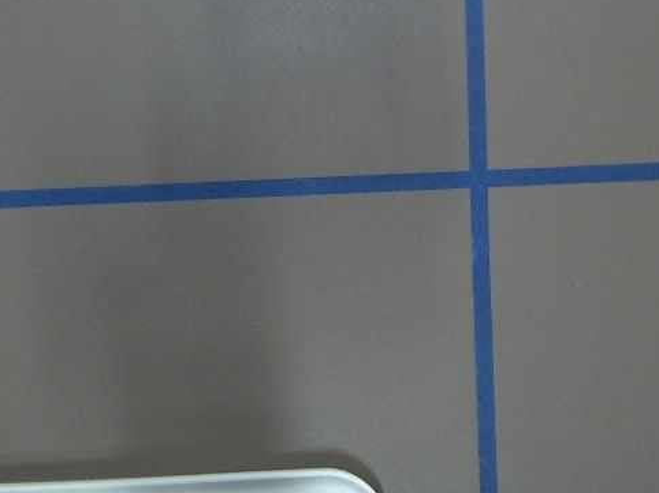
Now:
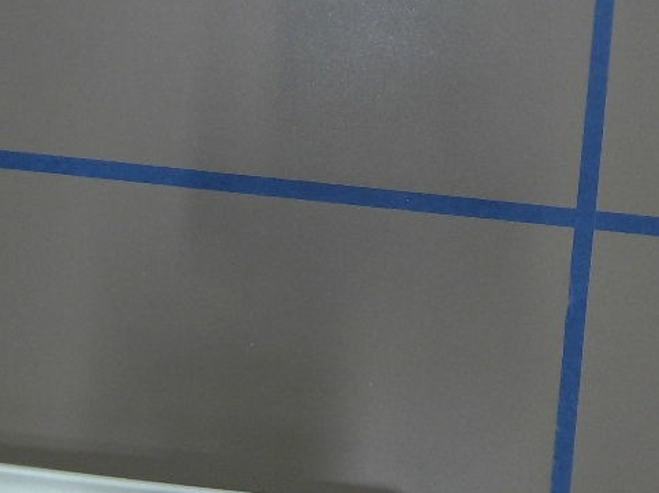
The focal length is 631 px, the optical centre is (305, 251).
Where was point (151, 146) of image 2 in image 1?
[65, 168]
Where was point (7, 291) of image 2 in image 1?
out of view
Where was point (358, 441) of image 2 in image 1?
[301, 412]
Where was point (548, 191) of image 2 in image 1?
[442, 158]
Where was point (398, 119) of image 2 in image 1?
[295, 110]
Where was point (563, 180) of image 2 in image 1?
[454, 146]
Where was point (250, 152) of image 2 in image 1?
[161, 160]
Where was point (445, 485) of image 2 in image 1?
[384, 439]
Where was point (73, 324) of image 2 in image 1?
[19, 346]
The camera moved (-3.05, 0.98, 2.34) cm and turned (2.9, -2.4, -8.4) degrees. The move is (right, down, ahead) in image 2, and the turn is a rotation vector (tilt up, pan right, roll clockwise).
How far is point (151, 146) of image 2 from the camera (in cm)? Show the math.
In image 1: (65, 168)
Lens distortion: small
Corrected for the turn = (65, 168) rotated by (-2.9, 2.4, 8.4) degrees = (108, 170)
Disparity in x = 108 - 151 = -43 px
Pixels from centre = 108 - 305 = -197 px
Depth = (focal length * move right - pixels from centre * move ahead) / disparity = (631 * (-3.05) - (-197) * 2.34) / (-43) = (-1924.55 - (-460.98)) / (-43) = -1463.57 / (-43) = 34.0 cm
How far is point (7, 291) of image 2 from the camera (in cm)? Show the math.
In image 1: out of view, so can't triangulate
Depth by eye: about 34.3 cm
